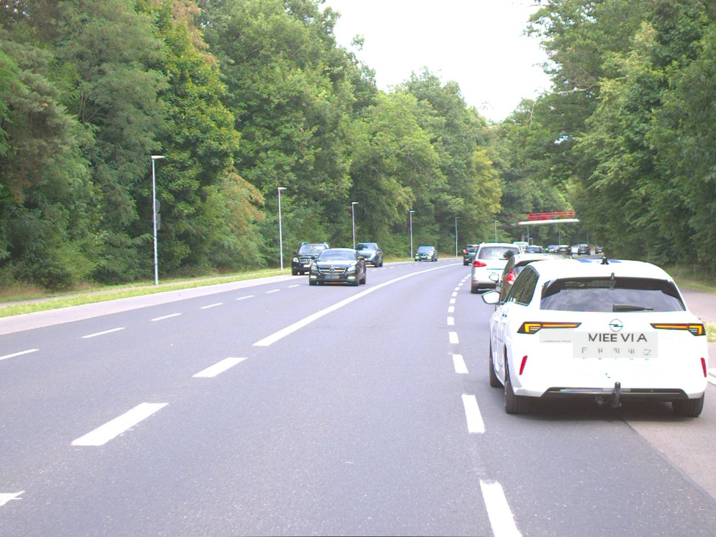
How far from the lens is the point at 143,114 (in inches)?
2542

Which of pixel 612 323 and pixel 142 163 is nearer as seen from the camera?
pixel 612 323

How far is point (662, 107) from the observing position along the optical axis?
60.7 metres

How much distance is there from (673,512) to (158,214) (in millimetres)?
70537

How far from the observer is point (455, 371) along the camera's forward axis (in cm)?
1884

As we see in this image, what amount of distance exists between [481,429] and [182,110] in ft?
197

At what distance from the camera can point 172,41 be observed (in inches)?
2573

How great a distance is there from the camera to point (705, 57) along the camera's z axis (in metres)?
58.3

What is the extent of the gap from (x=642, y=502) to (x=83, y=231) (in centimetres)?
5203

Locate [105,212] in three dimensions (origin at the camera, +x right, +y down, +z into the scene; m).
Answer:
(-10.50, -2.32, 63.69)

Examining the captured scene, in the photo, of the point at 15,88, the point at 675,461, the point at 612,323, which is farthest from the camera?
the point at 15,88

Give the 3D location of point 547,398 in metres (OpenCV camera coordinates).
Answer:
(1.55, 1.06, 12.59)

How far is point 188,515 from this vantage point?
8.73 m

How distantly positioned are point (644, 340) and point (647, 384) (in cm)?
36

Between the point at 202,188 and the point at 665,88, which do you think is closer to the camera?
the point at 665,88

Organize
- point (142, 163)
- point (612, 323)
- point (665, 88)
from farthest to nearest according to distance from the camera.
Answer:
point (142, 163) > point (665, 88) > point (612, 323)

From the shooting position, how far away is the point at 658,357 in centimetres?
1260

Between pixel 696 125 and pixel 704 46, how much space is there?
8554 mm

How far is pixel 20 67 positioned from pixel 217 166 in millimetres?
31344

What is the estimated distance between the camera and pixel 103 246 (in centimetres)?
6231

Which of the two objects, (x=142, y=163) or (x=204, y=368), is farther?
(x=142, y=163)

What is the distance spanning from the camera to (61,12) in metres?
51.1

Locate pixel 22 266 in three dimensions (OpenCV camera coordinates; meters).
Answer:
(-11.61, -0.08, 53.03)
